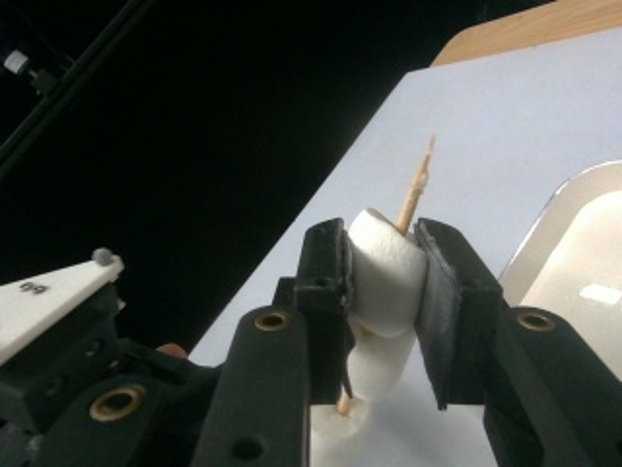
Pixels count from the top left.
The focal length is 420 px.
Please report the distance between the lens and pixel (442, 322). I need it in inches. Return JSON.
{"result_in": 3.2}
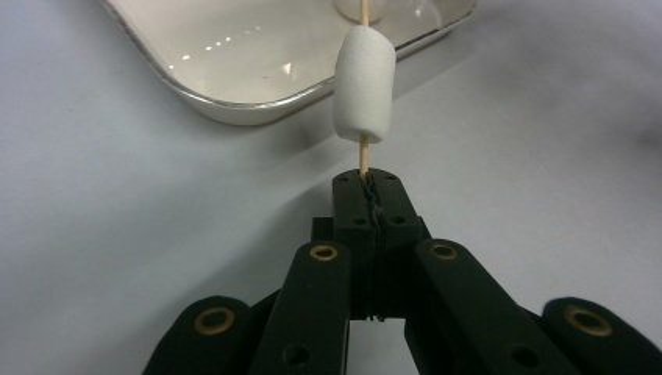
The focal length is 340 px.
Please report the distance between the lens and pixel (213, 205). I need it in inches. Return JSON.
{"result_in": 4.1}
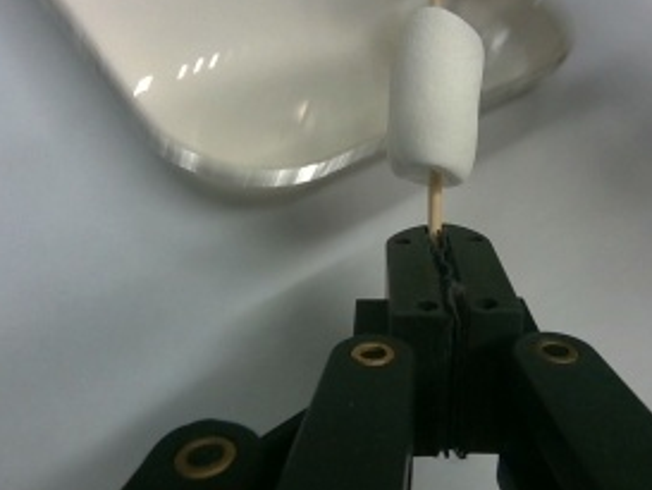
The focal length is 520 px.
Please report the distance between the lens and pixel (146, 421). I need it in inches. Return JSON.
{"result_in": 4.2}
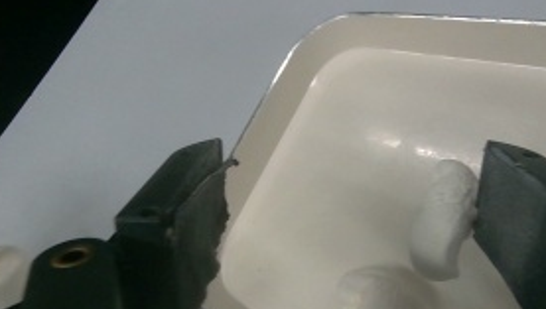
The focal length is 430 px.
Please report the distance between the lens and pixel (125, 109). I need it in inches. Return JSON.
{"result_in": 12.8}
